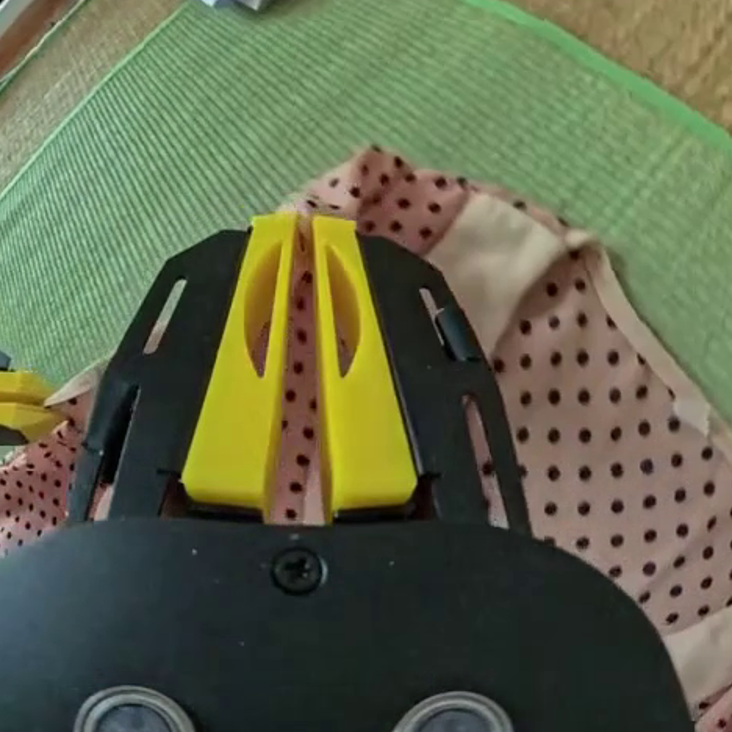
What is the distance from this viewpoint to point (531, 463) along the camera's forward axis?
0.683ft

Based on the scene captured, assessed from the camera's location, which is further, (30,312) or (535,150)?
(30,312)

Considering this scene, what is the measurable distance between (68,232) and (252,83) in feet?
0.741

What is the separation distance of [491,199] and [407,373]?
166mm

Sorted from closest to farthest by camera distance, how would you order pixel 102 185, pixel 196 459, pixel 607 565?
pixel 196 459
pixel 607 565
pixel 102 185

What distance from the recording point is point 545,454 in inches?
8.13

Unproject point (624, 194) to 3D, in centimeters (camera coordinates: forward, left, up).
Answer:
(20.3, -14.1, 8.0)

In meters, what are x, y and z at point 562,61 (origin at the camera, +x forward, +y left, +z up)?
(0.217, -0.132, 0.177)

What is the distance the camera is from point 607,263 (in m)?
0.202

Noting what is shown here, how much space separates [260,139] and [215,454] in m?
0.283

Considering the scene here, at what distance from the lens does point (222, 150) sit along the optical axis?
0.962ft

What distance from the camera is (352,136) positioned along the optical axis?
25.8cm

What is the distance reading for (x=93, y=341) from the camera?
0.305 metres

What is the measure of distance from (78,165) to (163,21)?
19.8 cm

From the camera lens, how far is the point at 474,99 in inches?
9.21

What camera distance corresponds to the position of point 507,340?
0.215 m

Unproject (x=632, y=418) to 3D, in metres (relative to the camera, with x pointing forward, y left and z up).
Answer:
(0.194, -0.125, -0.031)

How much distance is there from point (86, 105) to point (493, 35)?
438 millimetres

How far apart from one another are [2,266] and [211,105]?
0.984 feet

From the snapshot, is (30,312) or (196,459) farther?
(30,312)

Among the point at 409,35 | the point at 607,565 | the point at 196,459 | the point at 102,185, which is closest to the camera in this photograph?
the point at 196,459

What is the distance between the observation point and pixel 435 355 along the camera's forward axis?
85 millimetres

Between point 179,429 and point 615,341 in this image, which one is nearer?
point 179,429
